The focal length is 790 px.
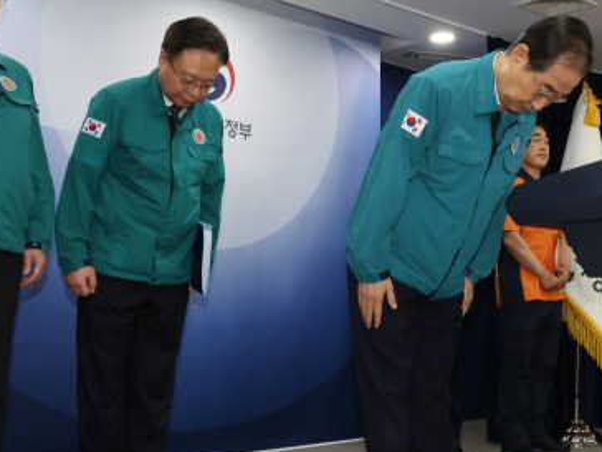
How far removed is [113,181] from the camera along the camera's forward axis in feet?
7.71

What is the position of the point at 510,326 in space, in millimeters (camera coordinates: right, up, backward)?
(1012, -488, -3781)

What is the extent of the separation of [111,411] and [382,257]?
1010 millimetres

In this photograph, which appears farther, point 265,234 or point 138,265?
point 265,234

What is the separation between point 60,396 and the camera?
3.33 metres

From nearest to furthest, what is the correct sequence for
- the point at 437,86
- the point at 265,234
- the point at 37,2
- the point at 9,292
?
the point at 437,86
the point at 9,292
the point at 37,2
the point at 265,234

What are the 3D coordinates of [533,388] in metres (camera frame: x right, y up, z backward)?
(1.13, -0.79, -3.81)

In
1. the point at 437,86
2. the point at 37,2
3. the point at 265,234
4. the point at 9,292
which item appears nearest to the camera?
the point at 437,86

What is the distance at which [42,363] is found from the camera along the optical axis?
129 inches

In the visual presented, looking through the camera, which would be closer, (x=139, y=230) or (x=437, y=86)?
(x=437, y=86)

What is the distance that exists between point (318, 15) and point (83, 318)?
2.51 m

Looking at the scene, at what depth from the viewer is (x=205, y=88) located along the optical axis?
234cm

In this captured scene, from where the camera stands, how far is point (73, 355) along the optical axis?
11.0ft

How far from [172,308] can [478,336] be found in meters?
3.56

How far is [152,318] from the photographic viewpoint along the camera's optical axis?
7.80 feet

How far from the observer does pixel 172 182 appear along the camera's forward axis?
2.33m

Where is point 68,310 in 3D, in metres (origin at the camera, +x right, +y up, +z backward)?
(-0.96, -0.35, -3.35)

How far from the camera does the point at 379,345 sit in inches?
70.9

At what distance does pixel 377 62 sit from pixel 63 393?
97.7 inches

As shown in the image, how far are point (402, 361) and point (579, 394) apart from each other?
3053 millimetres

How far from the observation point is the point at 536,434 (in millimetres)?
3742

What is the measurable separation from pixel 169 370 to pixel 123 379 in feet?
0.45

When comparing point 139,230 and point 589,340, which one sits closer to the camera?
point 139,230
